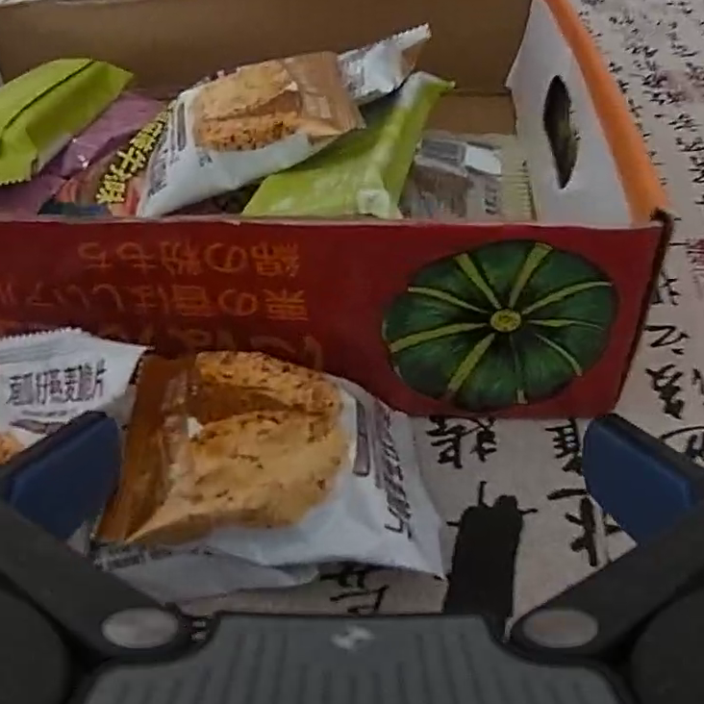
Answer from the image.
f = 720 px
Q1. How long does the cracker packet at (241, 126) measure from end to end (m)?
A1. around 0.071 metres

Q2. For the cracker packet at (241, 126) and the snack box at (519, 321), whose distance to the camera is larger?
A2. the cracker packet

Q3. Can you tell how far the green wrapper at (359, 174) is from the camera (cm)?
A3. around 19.9 centimetres

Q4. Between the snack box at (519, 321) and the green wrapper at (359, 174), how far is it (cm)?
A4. around 6.1 centimetres

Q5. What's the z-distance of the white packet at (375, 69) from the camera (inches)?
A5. around 9.7 inches

